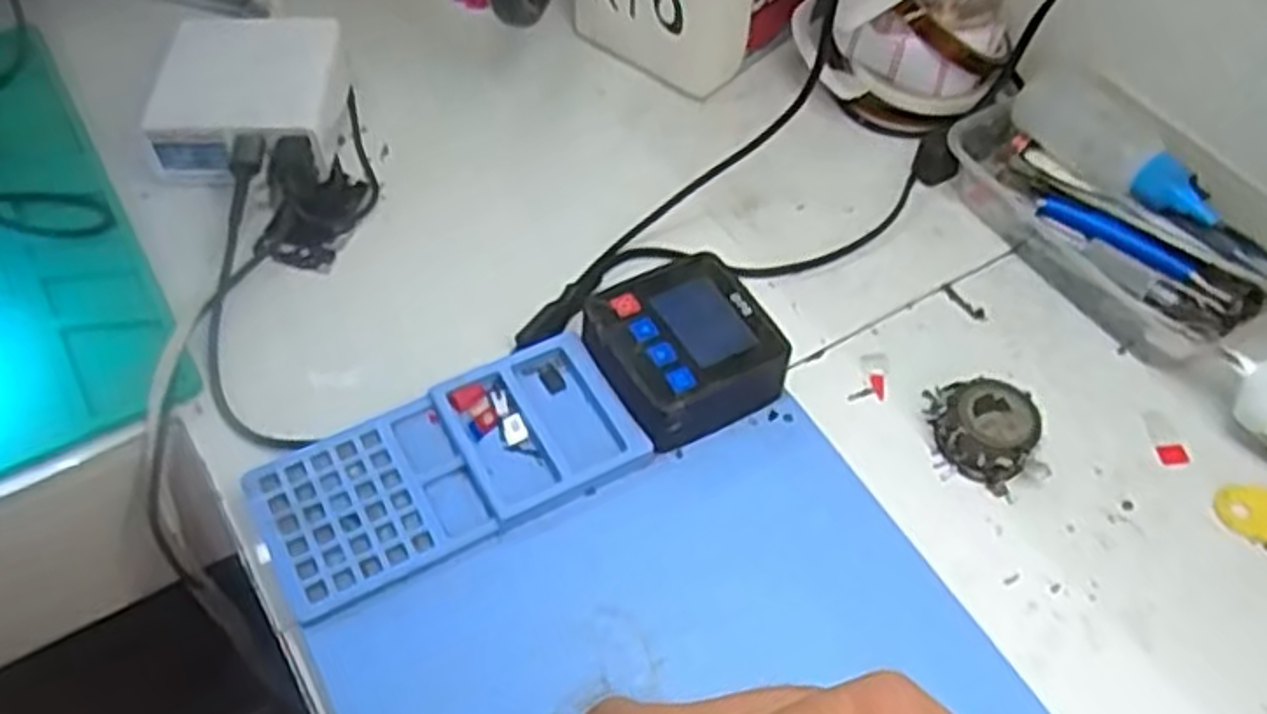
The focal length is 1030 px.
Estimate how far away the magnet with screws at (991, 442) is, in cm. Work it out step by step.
Endpoints: (926, 421), (1042, 421)
True size ≈ 4.9 cm
Size in pixels = 1042 - 926 = 116 px
Distance = focal length · true size / size in pixels = 1030 · 4.9 / 116 = 43.5 cm
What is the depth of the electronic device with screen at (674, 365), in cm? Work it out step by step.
Endpoints: (640, 274), (735, 422)
True size ≈ 7.6 cm
Size in pixels = √((735 - 640)² + (422 - 274)²) = 176 px
Distance = focal length · true size / size in pixels = 1030 · 7.6 / 176 = 44.5 cm
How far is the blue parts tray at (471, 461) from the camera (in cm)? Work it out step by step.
Endpoints: (268, 552), (613, 391)
True size ≈ 15.4 cm
Size in pixels = √((613 - 268)² + (552 - 391)²) = 381 px
Distance = focal length · true size / size in pixels = 1030 · 15.4 / 381 = 41.6 cm
